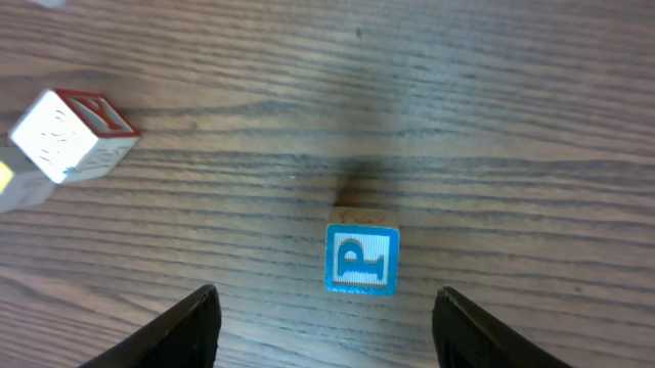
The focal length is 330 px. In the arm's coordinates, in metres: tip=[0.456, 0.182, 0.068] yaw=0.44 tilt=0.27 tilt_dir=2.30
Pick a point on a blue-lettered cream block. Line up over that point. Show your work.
Blue-lettered cream block: at (362, 238)
Going straight down, the gripper lands at: (332, 253)
Offset right in the image ≈ 0.012 m
Offset up in the image ≈ 0.007 m
Image right, in the arm's axes = (cos(yaw), sin(yaw)) = (cos(0.44), sin(0.44)) = (0.905, 0.426)
Image up, in the arm's axes = (-sin(yaw), cos(yaw)) = (-0.426, 0.905)
Move = offset right × image right + offset up × image up = 0.012 × (0.905, 0.426) + 0.007 × (-0.426, 0.905) = (0.008, 0.011) m
New position = tip + move = (0.456, 0.182) + (0.008, 0.011) = (0.464, 0.193) m
Length of the move = √(0.008² + 0.011²) = 0.014 m
Lined up to begin with (within 0.02 m)? 0.014 < 0.02, so yes
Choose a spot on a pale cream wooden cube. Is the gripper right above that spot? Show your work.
Pale cream wooden cube: at (72, 133)
Going straight down, the gripper lands at: (332, 253)
Offset right in the image ≈ -0.112 m
Offset up in the image ≈ 0.047 m
Image right, in the arm's axes = (cos(yaw), sin(yaw)) = (cos(0.44), sin(0.44)) = (0.905, 0.426)
Image up, in the arm's axes = (-sin(yaw), cos(yaw)) = (-0.426, 0.905)
Move = offset right × image right + offset up × image up = -0.112 × (0.905, 0.426) + 0.047 × (-0.426, 0.905) = (-0.121, -0.005) m
New position = tip + move = (0.456, 0.182) + (-0.121, -0.005) = (0.335, 0.177) m
Length of the move = √((-0.121)² + (-0.005)²) = 0.121 m
Lined up (within 0.02 m)? 0.121 ≥ 0.02, so no
